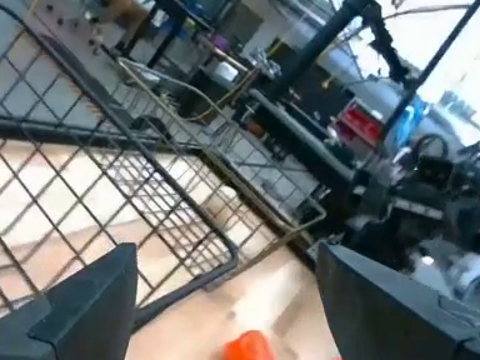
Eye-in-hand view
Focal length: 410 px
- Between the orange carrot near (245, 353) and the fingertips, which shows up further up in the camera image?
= the fingertips
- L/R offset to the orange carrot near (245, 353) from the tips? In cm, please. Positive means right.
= 3.5
